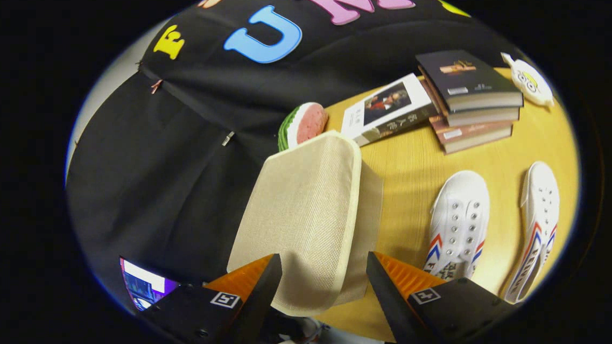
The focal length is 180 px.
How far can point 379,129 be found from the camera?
14.53 inches

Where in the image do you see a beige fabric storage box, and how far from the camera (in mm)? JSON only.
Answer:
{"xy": [372, 199], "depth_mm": 286}

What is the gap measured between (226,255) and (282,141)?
0.78 metres

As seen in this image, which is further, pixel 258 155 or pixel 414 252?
pixel 258 155

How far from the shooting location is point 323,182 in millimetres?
204

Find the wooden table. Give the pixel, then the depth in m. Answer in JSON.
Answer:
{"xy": [406, 161], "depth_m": 0.326}

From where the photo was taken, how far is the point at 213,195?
34.19 inches

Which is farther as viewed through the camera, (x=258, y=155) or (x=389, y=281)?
(x=258, y=155)

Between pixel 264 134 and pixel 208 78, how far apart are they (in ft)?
1.79

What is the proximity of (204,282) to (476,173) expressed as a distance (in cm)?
120.3

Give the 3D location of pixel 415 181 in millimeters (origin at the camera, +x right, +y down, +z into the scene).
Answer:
(206, 18, 288)

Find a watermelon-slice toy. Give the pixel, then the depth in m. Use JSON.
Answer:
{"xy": [304, 125], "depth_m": 0.540}

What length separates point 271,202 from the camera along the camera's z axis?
25.9 cm

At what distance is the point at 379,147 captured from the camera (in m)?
0.40

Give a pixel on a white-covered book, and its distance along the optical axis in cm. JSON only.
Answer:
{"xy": [387, 110], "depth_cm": 35.7}

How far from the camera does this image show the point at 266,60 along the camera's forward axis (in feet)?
2.10

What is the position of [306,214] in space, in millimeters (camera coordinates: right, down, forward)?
(-1, 54, 191)

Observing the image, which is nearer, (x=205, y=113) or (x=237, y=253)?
(x=237, y=253)

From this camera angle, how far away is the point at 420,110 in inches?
10.95

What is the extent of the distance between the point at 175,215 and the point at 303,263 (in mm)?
876

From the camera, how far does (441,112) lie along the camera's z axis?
0.854 feet
